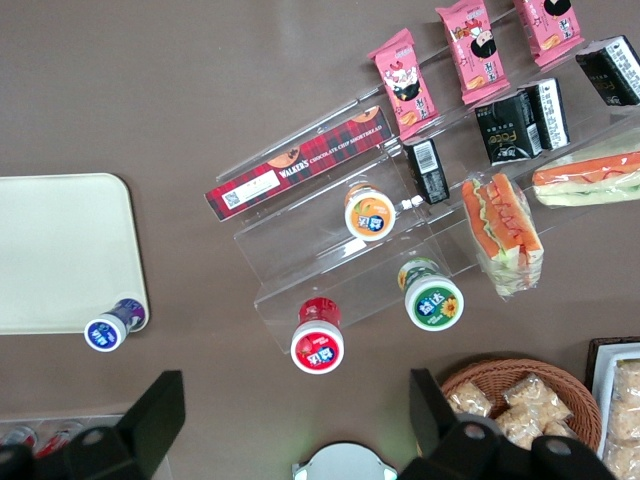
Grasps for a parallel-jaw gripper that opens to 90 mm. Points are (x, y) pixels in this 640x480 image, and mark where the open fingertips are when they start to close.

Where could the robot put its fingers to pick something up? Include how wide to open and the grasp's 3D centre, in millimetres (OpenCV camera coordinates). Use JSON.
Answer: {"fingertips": [[97, 308], [131, 342]], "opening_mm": 75, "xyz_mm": [-326, 132, 595]}

